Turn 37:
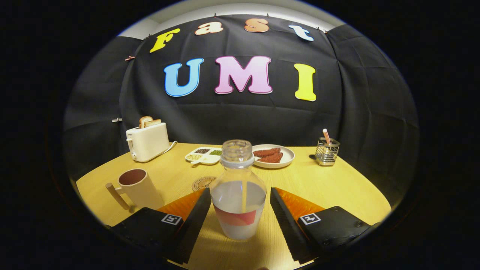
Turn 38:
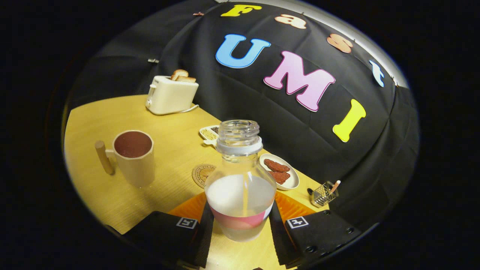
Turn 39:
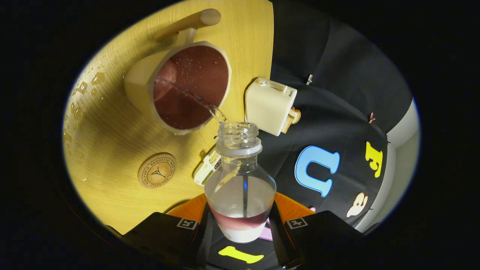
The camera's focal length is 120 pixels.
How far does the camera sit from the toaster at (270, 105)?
36.6 cm or so.
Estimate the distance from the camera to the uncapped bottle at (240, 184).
Close to 8.7 cm.
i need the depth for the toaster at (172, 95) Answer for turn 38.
Somewhere near 39.4 cm.
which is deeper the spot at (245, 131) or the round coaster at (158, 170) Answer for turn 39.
The round coaster at (158, 170) sits farther back.
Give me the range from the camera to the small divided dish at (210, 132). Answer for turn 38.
Somewhere near 45.6 cm.
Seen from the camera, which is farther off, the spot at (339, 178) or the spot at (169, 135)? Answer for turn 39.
It would be the spot at (339, 178).
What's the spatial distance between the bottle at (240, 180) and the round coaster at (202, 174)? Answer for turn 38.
They're about 22.0 cm apart.
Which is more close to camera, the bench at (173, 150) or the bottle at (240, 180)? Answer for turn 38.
The bottle is nearer the lens.
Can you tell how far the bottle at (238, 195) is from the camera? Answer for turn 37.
About 10.8 cm from the camera.
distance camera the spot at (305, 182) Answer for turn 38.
I'd say 49.7 cm.
